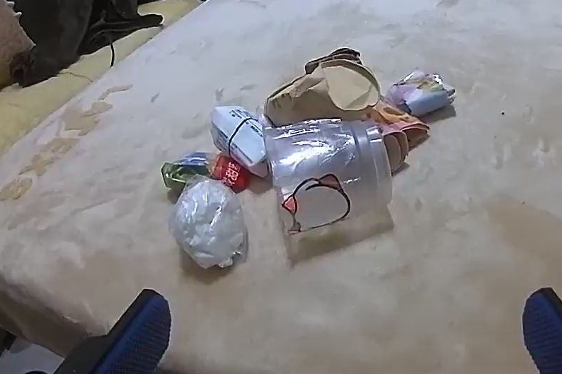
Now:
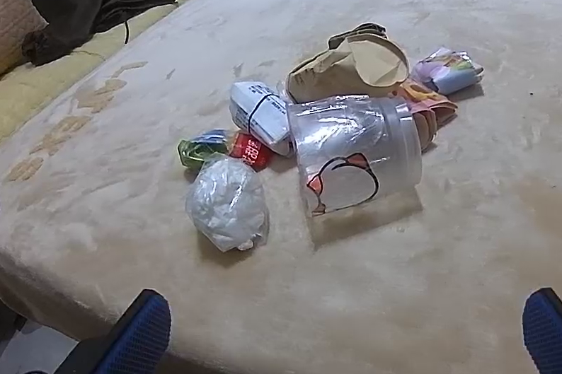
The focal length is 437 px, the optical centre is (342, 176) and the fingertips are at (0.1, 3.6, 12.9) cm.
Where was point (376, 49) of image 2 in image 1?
[349, 74]
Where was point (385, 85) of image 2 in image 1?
[357, 109]
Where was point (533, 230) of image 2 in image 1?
[501, 245]
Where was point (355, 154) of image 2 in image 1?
[328, 175]
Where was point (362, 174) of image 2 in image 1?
[334, 195]
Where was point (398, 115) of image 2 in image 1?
[368, 137]
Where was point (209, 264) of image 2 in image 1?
[192, 280]
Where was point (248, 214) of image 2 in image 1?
[228, 233]
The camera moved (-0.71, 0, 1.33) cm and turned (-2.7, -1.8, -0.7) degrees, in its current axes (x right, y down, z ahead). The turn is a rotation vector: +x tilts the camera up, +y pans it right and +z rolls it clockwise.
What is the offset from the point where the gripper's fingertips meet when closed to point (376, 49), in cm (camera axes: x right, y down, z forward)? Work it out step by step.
Same point in image 1: (349, 74)
Lens distortion: small
Corrected for the turn = (349, 74) rotated by (2.7, 1.8, 0.7) degrees = (364, 52)
Shift in x = 364 - 376 = -12 px
Pixels from centre = 364 - 342 = 22 px
Depth = (focal length * move right - pixels from centre * move ahead) / shift = (437 * (-0.71) - 22 * 1.33) / (-12) = (-310.27 - 29.26) / (-12) = -339.53 / (-12) = 28.3 cm
Right of the camera: about 2.3 cm
Down from the camera: about -8.5 cm
Offset = (right, down, depth) - fingertips = (2.3, -8.5, 28.3) - (0.1, 3.6, 12.9) = (2.2, -12.1, 15.4) cm
Between the fingers? no
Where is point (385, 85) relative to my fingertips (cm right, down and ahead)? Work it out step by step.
Same point in image 1: (357, 109)
Lens distortion: small
Corrected for the turn = (357, 109) rotated by (2.7, 1.8, 0.7) degrees = (372, 88)
Shift in x = 372 - 385 = -13 px
Pixels from centre = 372 - 342 = 30 px
Depth = (focal length * move right - pixels from centre * move ahead) / shift = (437 * (-0.71) - 30 * 1.33) / (-13) = (-310.27 - 39.9) / (-13) = -350.17 / (-13) = 26.9 cm
Right of the camera = (x - centre x) * depth / focal length = (385 - 342) * 26.9 / 437 = 2.6 cm
Down from the camera = (y - centre y) * depth / focal length = (85 - 176) * 26.9 / 437 = -5.6 cm
Offset = (right, down, depth) - fingertips = (2.6, -5.6, 26.9) - (0.1, 3.6, 12.9) = (2.5, -9.2, 14.0) cm
Between the fingers? no
